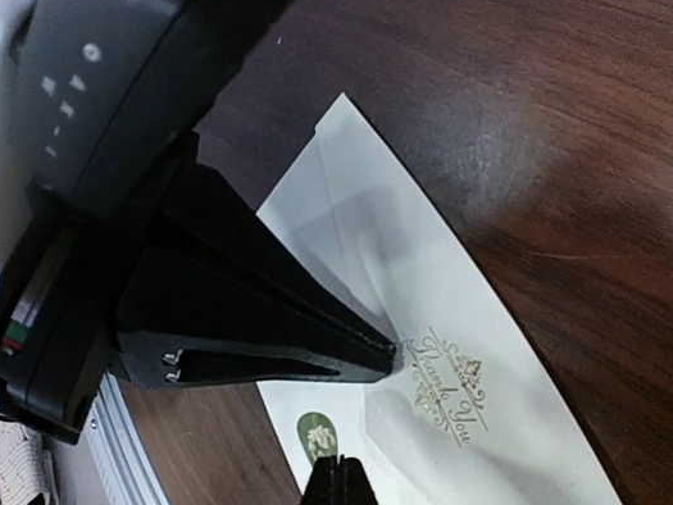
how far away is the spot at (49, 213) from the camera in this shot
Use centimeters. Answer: 8.3 centimeters.
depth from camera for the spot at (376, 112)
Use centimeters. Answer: 15.3 centimeters.
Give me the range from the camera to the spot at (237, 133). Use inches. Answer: 8.6 inches.
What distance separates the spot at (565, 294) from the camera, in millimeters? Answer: 101 millimeters.
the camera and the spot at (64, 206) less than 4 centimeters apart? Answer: No.
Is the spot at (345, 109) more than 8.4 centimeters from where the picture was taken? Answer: Yes.
